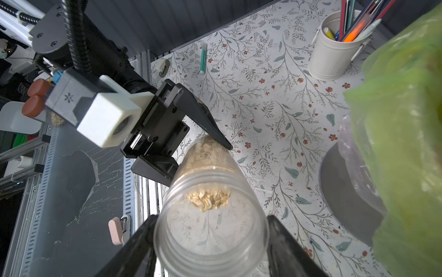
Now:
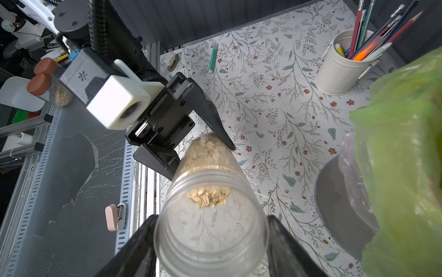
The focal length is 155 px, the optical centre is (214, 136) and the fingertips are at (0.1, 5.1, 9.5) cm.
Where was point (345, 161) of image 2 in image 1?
[345, 145]
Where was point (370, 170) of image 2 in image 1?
[371, 150]
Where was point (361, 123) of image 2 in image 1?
[356, 102]
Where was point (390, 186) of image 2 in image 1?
[392, 165]
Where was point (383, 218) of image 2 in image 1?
[390, 200]
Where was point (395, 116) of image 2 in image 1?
[390, 90]
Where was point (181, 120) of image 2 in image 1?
[175, 126]
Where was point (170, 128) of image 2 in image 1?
[166, 136]
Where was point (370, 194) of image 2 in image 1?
[374, 176]
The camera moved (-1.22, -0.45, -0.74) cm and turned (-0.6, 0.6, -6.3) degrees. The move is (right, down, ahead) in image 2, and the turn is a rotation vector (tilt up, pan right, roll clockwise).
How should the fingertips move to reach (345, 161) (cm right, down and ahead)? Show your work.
Same point in image 1: (345, 145)
Lens distortion: small
Corrected for the turn = (345, 145) rotated by (0.6, -0.6, 6.3) degrees = (340, 157)
Disparity in x = 340 - 345 = -5 px, too small to triangulate
Estimated depth ≈ 21.6 cm
Right of the camera ≈ 18.4 cm
Down from the camera ≈ 3.3 cm
Offset = (right, down, depth) - fingertips = (18.4, 3.3, 21.6) - (0.1, 5.1, 9.5) = (18.3, -1.8, 12.1) cm
Is that point where the fingertips would close? no
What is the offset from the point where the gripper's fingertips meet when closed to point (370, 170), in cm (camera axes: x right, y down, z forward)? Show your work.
Same point in image 1: (371, 150)
Lens distortion: small
Corrected for the turn = (371, 150) rotated by (0.6, -0.6, 6.3) degrees = (365, 165)
Disparity in x = 365 - 370 = -5 px, too small to triangulate
Estimated depth ≈ 15.1 cm
Right of the camera ≈ 15.3 cm
Down from the camera ≈ 3.1 cm
Offset = (right, down, depth) - fingertips = (15.3, 3.1, 15.1) - (0.1, 5.1, 9.5) = (15.2, -2.0, 5.6) cm
Is that point where the fingertips would close? no
